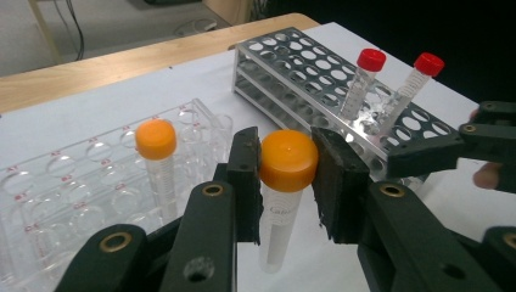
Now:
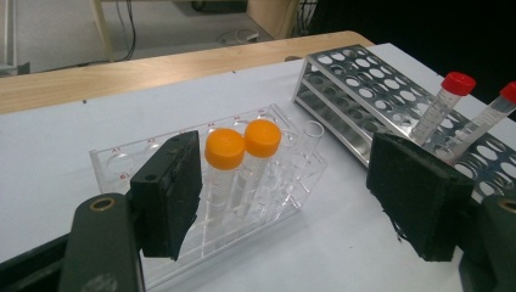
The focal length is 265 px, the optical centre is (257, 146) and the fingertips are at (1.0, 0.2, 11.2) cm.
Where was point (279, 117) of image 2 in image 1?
[202, 112]
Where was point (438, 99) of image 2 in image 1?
[357, 77]
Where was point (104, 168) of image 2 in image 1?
out of view
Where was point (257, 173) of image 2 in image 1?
[163, 175]
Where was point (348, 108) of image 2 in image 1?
[285, 94]
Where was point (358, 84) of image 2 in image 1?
[289, 68]
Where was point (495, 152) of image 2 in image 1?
[419, 122]
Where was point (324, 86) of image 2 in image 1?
[260, 74]
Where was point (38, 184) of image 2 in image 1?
out of view
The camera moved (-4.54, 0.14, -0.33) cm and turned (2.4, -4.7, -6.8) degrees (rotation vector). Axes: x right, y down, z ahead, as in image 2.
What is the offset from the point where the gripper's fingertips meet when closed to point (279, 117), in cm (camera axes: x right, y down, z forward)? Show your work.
Same point in image 1: (202, 112)
Lens distortion: small
With the camera's turn undone = (202, 112) rotated by (-2.4, 4.7, 6.8) degrees = (228, 119)
Disparity in x = 228 − 279 = -51 px
Pixels from centre = 228 − 257 = -29 px
Depth = (focal length × move right − pixels from centre × move ahead) ÷ disparity = (265 × (-4.54) − (-29) × (-0.33)) ÷ (-51) = (-1203.1 − 9.57) ÷ (-51) = -1212.67 ÷ (-51) = 23.8 cm
Right of the camera = (x − centre x) × depth ÷ focal length = (279 − 257) × 23.8 ÷ 265 = 2.0 cm
Down from the camera = (y − centre y) × depth ÷ focal length = (117 − 146) × 23.8 ÷ 265 = -2.6 cm
Offset = (right, down, depth) − fingertips = (2.0, -2.6, 23.8) − (1.0, 0.2, 11.2) = (1.0, -2.8, 12.6) cm
Between the fingers? no
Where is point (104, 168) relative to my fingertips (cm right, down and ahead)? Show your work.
Same point in image 1: out of view, so can't triangulate
Estimated depth ≈ 17.3 cm
Right of the camera = (x − centre x) × depth ÷ focal length = (104 − 257) × 17.3 ÷ 265 = -10.0 cm
Down from the camera = (y − centre y) × depth ÷ focal length = (168 − 146) × 17.3 ÷ 265 = 1.4 cm
Offset = (right, down, depth) − fingertips = (-10.0, 1.4, 17.3) − (1.0, 0.2, 11.2) = (-11.0, 1.2, 6.1) cm
Between the fingers? no
